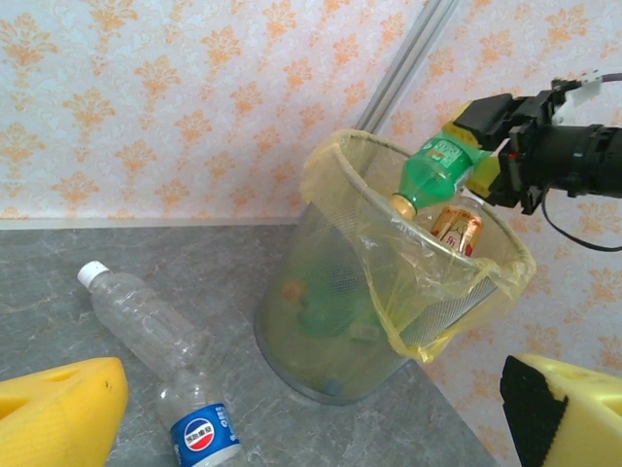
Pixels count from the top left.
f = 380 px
<question>farther from camera: the green bottle near (x=435, y=167) or point (x=70, y=387)? Reply in plain English.</question>
<answer>The green bottle near (x=435, y=167) is deeper.</answer>
<question>Calculate the distance from the blue label near (x=199, y=428) to the green bottle near (x=435, y=167). Report lengths in mm. Reply in plain English.</question>
<answer>It's about 331 mm.</answer>
<question>Which is farther out, the blue label near (x=199, y=428) or point (x=111, y=392)? Reply in plain English.</question>
<answer>Farther: the blue label near (x=199, y=428)</answer>
